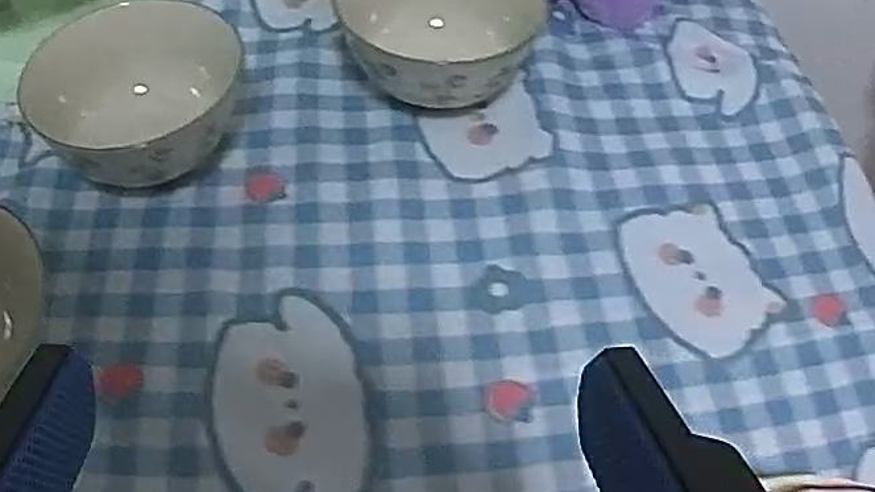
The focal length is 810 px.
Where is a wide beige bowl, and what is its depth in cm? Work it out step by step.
Pixel: (439, 25)
Edges: (341, 26), (542, 26)
Span in the image = 542 − 341 = 201 px
Physical span ≈ 11.8 cm
Depth = focal length × physical span ÷ span in the image = 810 × 11.8 ÷ 201 = 47.6 cm
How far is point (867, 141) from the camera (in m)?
0.829
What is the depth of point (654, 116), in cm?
48.9
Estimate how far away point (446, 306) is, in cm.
40.0
